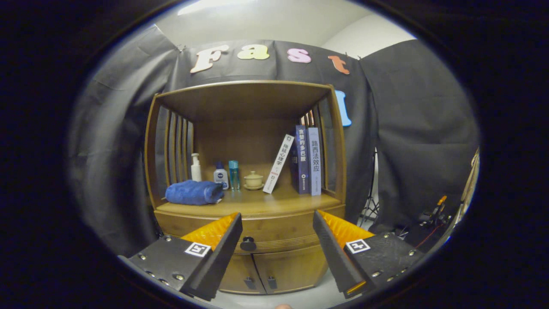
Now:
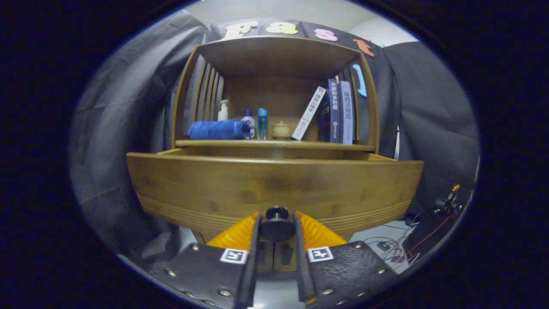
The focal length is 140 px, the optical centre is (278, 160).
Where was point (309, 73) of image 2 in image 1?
[278, 112]
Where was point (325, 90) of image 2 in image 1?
[293, 138]
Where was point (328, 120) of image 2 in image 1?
[297, 172]
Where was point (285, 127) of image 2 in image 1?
[256, 179]
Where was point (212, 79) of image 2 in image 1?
[179, 130]
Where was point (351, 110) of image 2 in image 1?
[318, 160]
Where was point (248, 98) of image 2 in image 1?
[219, 144]
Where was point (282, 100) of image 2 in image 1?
[252, 145]
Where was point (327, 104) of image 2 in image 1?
[296, 154]
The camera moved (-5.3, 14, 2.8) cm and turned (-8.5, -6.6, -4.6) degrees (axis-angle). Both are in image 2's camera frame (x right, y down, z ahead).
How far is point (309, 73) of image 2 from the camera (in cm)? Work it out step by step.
In image 1: (278, 112)
Lens distortion: too large to triangulate
Depth by eye ≈ 51.6 cm
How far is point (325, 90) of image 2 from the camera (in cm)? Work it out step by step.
In image 1: (293, 138)
Lens distortion: too large to triangulate
Depth by eye ≈ 44.4 cm
